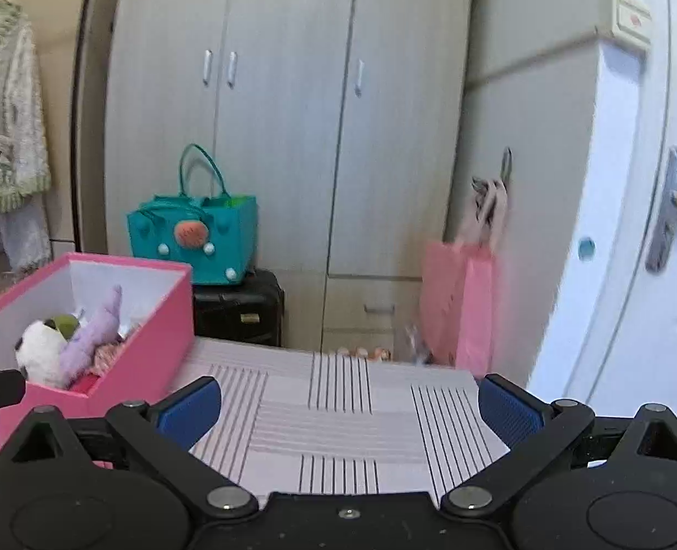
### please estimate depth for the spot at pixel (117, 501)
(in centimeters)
5.0 cm or so.

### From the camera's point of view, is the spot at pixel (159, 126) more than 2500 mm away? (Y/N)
N

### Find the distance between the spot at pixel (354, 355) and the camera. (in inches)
Estimated at 52.4 in.

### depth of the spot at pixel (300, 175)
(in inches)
About 44.5 in.

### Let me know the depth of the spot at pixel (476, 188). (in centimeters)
It's about 87.0 cm away.

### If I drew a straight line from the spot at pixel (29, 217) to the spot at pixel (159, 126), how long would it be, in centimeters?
It's about 58.1 cm.

